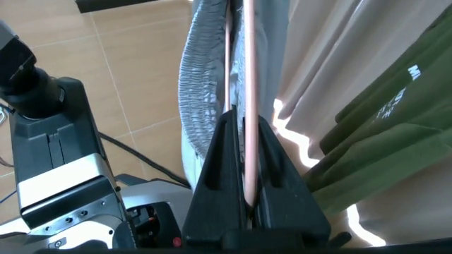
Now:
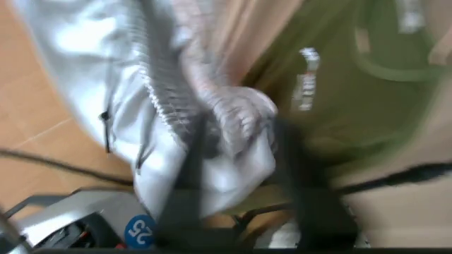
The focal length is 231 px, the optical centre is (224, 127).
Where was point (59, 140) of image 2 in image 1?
[149, 138]
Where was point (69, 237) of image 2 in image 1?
[140, 217]
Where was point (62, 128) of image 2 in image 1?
[154, 128]
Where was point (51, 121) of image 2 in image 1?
[148, 121]
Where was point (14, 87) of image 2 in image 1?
[129, 92]
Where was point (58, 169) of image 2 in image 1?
[143, 162]
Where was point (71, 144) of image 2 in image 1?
[157, 144]
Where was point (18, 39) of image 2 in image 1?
[141, 58]
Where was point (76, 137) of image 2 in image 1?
[162, 138]
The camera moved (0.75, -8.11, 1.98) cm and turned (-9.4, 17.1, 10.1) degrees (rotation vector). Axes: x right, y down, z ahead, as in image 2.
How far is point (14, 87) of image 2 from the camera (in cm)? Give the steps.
Same point in image 1: (129, 92)
Lens distortion: small
Without the rotation = (129, 92) rotated by (9.4, -17.1, -10.1) degrees = (18, 69)
Parallax in y = 69 − 87 = -18 px
Pixels from centre = 69 − 127 = -58 px
Depth = (focal length × move down − pixels from centre × move ahead) / parallax = (231 × (-8.11) − (-58) × 1.98) / (-18) = (-1873.41 − (-114.84)) / (-18) = -1758.57 / (-18) = 97.7 cm
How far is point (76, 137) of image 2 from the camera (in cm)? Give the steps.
Same point in image 1: (162, 138)
Lens distortion: small
Without the rotation = (162, 138) rotated by (9.4, -17.1, -10.1) degrees = (79, 118)
Parallax in y = 118 − 137 = -19 px
Pixels from centre = 118 − 127 = -9 px
Depth = (focal length × move down − pixels from centre × move ahead) / parallax = (231 × (-8.11) − (-9) × 1.98) / (-19) = (-1873.41 − (-17.82)) / (-19) = -1855.59 / (-19) = 97.7 cm
